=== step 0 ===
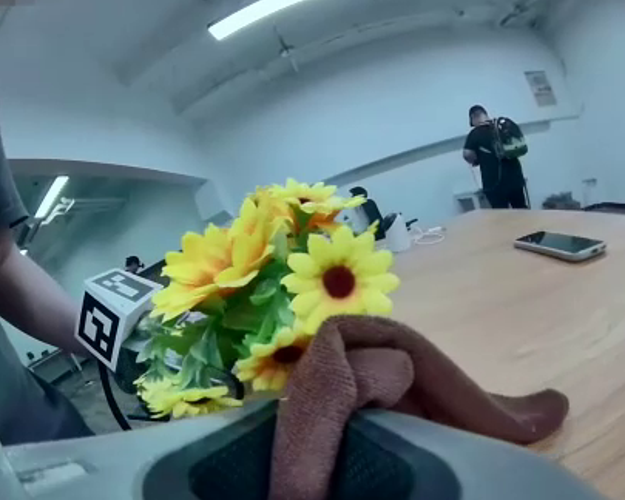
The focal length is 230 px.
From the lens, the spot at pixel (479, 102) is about eight feet away.
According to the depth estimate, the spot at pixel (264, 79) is nine feet from the camera.
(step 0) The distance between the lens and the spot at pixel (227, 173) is ten feet.
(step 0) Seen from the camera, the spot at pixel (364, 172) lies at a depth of nine feet.
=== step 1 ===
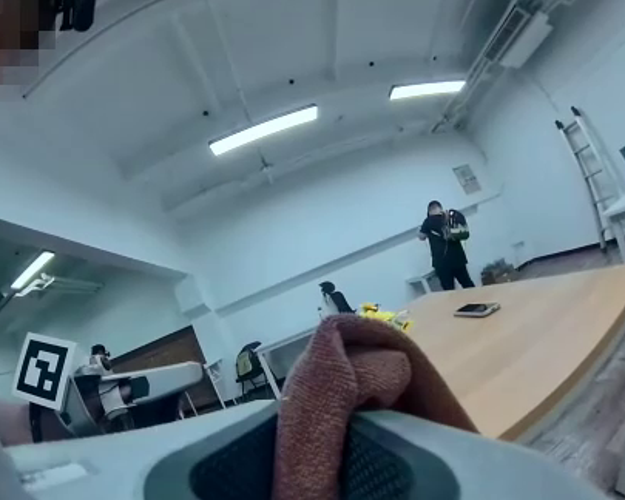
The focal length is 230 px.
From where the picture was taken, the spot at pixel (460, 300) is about three feet away.
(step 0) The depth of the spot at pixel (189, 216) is eleven feet.
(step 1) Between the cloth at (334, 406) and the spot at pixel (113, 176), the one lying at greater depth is the spot at pixel (113, 176).
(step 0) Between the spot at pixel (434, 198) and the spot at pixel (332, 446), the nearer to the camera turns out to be the spot at pixel (332, 446).
